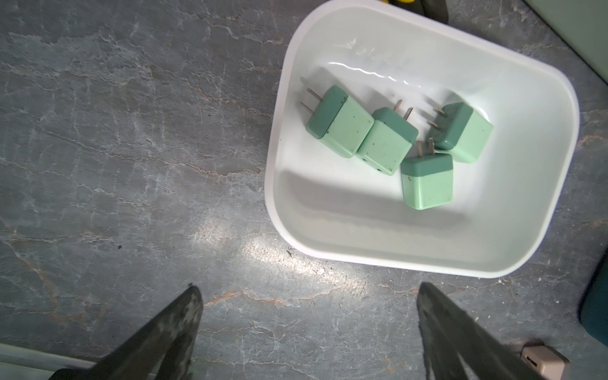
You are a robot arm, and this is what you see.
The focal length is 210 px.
Which one's further back, the spot at pixel x=196, y=200 or the spot at pixel x=540, y=56?

Probably the spot at pixel x=540, y=56.

i need the depth for the spot at pixel x=156, y=275
Round it.

Around 20 cm.

If you stretched a string from the spot at pixel x=196, y=200 straight to the spot at pixel x=181, y=218, how long would it be? Round it.

Estimated: 2 cm.

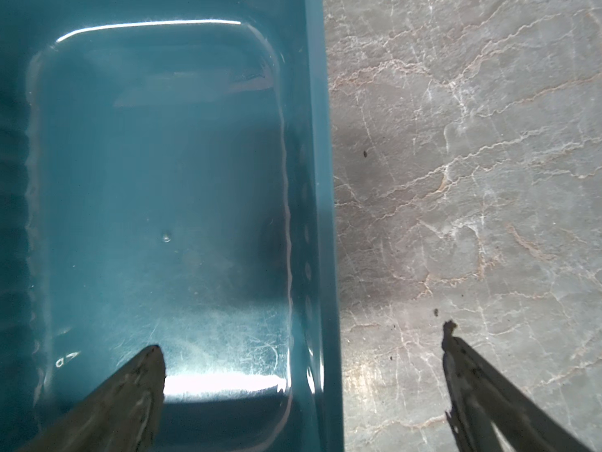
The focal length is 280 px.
i need the depth for the spot at pixel x=526, y=130
Round it.

Around 15 cm.

If you stretched a string from the spot at pixel x=20, y=246 straight to the spot at pixel x=229, y=264, how long would it be? Round it.

Estimated: 11 cm.

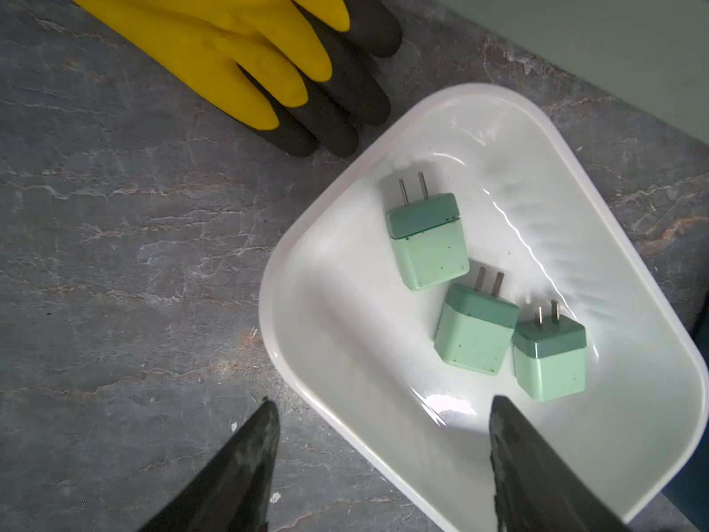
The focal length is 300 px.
i need the depth for the spot at pixel x=307, y=367
Round it.

Around 15 cm.

If you stretched a string from the spot at pixel x=354, y=31 straight to the spot at pixel x=326, y=103, how long would it be? Round it.

Estimated: 4 cm.

